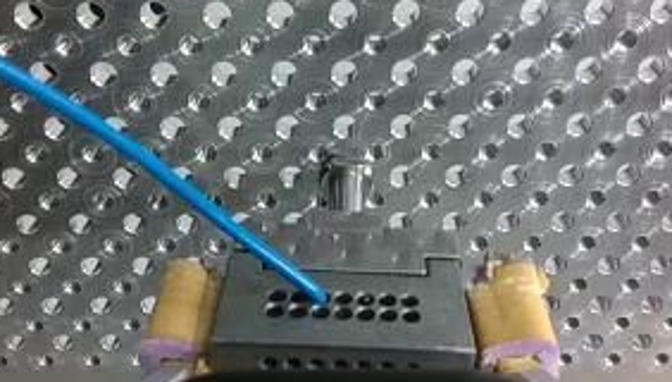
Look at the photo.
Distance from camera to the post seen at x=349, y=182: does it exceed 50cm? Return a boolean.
false
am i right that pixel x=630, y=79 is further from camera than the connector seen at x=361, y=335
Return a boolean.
true
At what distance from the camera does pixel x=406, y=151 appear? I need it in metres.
Somewhere near 0.256m.
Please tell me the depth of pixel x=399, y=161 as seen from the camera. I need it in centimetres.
Depth: 25.8cm.
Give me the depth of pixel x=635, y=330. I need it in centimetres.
Depth: 29.9cm.
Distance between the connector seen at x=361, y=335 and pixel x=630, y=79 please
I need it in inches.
6.2in or so.
